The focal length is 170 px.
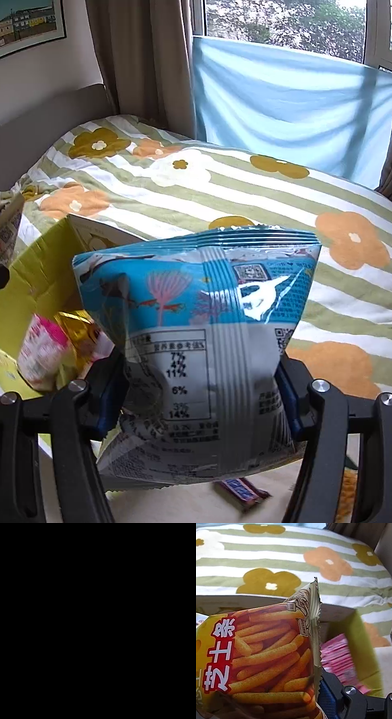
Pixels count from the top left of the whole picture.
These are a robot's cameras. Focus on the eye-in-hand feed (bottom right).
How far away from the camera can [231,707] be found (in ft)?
0.206

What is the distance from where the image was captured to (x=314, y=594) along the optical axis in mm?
105

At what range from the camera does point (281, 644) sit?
0.073m

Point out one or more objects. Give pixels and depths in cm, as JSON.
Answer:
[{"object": "open yellow-green cardboard box", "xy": [369, 646], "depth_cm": 28.9}, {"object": "green-striped flowered quilt", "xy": [218, 557], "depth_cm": 77.6}]

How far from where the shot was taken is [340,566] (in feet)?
3.111

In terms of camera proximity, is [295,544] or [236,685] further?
[295,544]

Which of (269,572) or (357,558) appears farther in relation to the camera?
(357,558)

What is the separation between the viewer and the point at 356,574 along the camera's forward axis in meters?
0.946

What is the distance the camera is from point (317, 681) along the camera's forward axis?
0.083 metres

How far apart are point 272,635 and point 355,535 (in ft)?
5.105

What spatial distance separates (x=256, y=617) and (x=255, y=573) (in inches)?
28.98

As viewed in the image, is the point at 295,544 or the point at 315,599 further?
the point at 295,544

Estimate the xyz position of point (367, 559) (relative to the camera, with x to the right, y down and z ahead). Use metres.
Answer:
(0.538, -0.408, 1.075)

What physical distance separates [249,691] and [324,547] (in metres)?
1.088

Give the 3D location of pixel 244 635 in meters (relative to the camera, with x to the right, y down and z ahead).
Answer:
(-0.022, 0.007, 0.076)

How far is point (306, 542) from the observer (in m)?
0.997

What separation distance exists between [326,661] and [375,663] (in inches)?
3.91

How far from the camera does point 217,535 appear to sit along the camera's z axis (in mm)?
858
